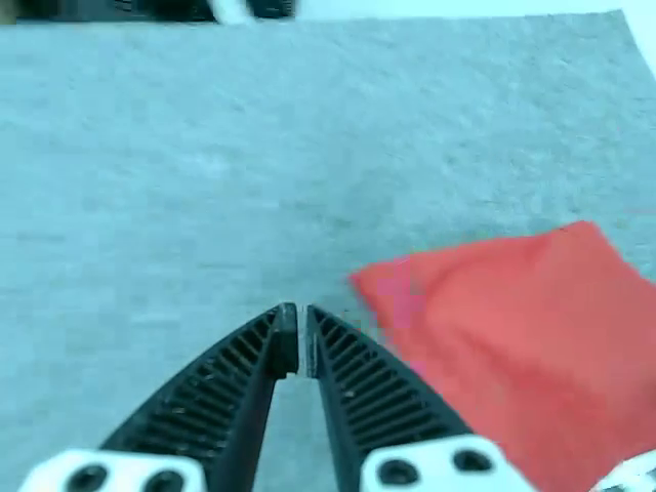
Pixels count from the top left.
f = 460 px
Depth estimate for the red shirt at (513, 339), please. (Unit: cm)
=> 25.1 cm
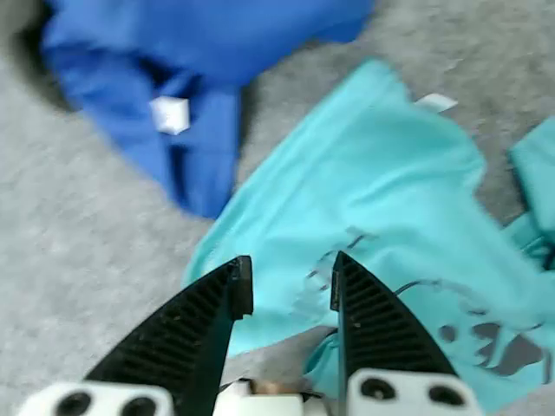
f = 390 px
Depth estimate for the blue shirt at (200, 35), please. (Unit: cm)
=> 16.0 cm
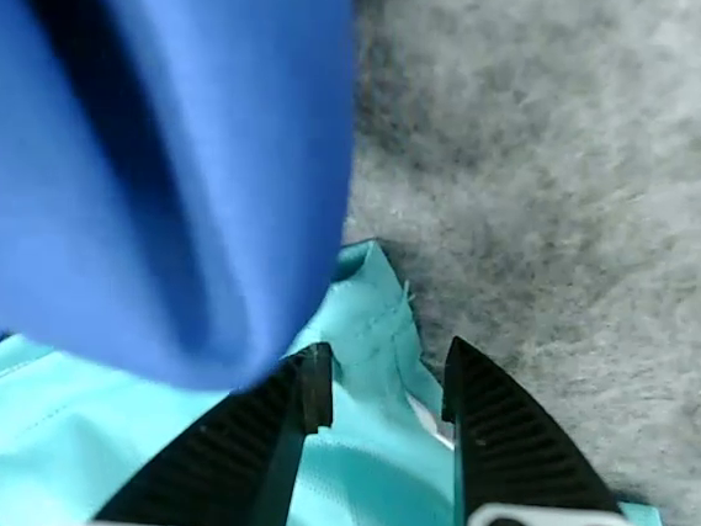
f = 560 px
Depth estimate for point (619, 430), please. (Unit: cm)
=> 14.8 cm
